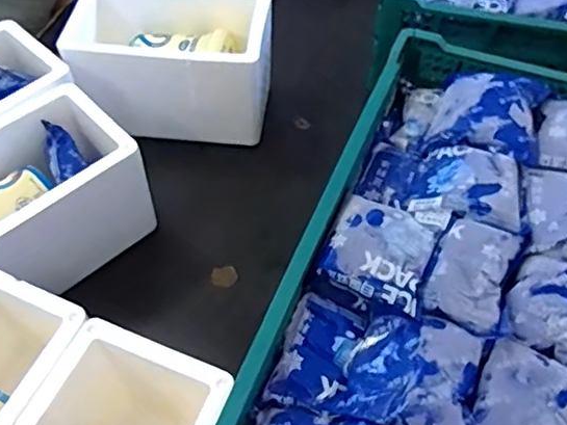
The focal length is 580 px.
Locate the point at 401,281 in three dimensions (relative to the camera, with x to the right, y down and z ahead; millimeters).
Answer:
(106, 63, 531)

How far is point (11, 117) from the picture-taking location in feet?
2.144

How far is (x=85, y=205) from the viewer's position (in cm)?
62.1

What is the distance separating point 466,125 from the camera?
64.0cm

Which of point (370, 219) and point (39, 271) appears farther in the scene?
point (39, 271)

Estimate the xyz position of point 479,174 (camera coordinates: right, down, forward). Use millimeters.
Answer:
(199, -39, 606)

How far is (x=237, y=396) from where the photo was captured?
46.3cm

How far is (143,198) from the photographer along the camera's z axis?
67.8 centimetres

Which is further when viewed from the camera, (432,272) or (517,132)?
(517,132)

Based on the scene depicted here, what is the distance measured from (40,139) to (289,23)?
52.0 centimetres

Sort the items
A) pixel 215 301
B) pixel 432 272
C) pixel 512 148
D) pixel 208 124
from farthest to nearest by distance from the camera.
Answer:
1. pixel 208 124
2. pixel 215 301
3. pixel 512 148
4. pixel 432 272

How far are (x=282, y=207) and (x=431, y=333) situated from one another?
1.046 ft

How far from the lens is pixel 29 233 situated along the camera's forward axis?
1.933 feet

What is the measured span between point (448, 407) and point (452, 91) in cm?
37.4

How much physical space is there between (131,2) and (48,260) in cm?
38.1

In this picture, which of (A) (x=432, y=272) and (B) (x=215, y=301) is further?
(B) (x=215, y=301)

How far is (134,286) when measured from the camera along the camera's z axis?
718 millimetres

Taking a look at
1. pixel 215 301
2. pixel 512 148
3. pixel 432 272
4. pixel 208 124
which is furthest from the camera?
pixel 208 124

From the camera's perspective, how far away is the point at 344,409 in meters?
0.493

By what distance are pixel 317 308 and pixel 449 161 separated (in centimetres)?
22.5

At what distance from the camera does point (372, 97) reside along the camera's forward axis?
657 mm

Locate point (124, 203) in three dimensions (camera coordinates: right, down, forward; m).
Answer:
(-0.181, -0.010, 0.657)

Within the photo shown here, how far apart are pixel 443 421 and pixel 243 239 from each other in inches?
14.44
